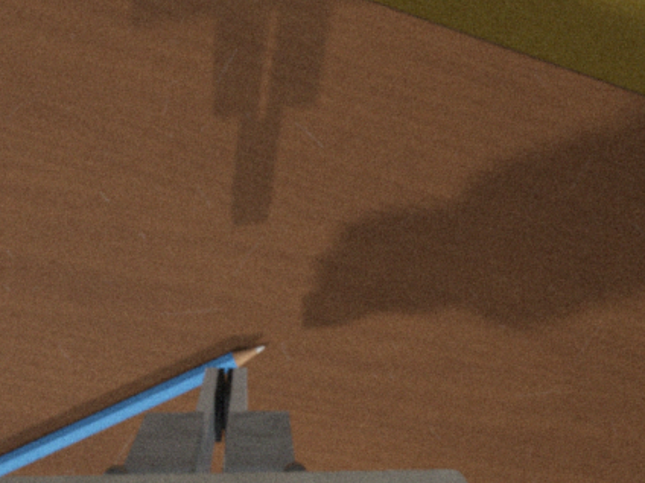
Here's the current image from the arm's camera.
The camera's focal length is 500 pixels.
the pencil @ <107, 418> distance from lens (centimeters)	19
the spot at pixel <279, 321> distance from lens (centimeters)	21
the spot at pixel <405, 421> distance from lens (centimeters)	23
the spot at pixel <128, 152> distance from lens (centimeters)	18
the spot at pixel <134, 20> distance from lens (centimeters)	18
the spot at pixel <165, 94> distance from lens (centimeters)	18
